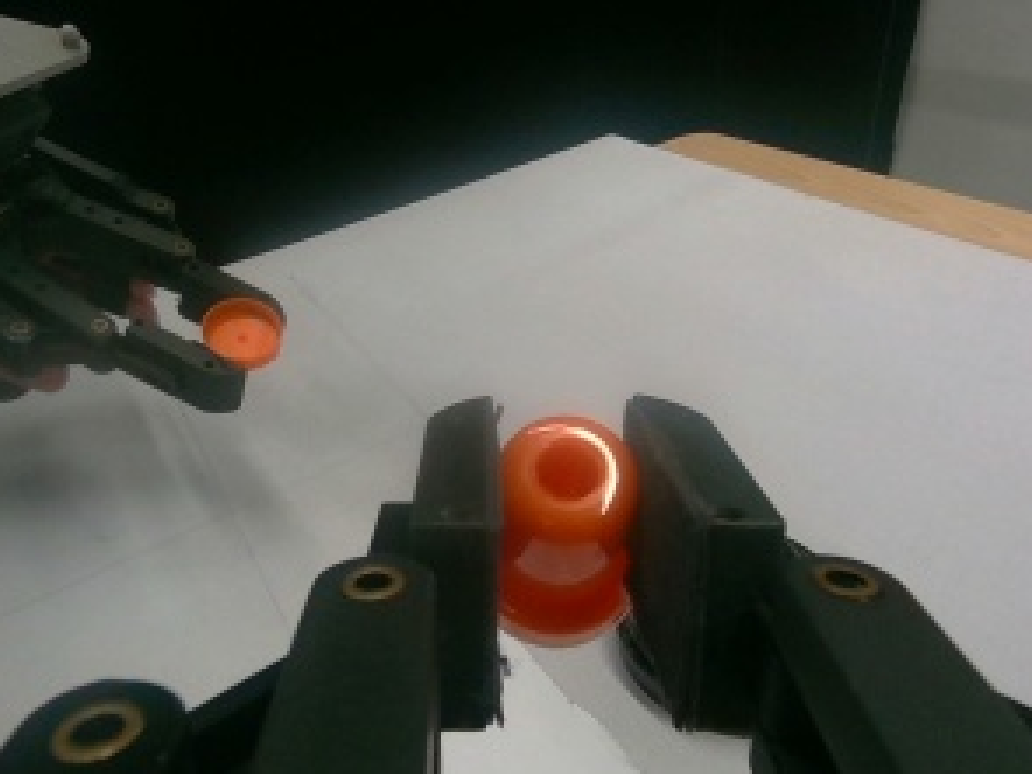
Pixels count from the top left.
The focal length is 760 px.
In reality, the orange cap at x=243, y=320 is 0.025 m wide.
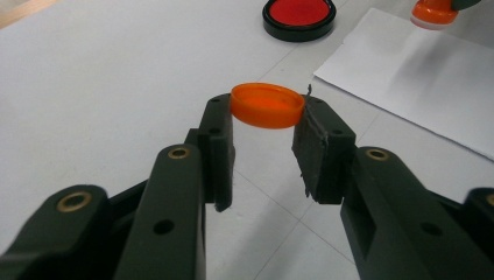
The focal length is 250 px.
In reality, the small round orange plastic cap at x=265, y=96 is 0.029 m wide.
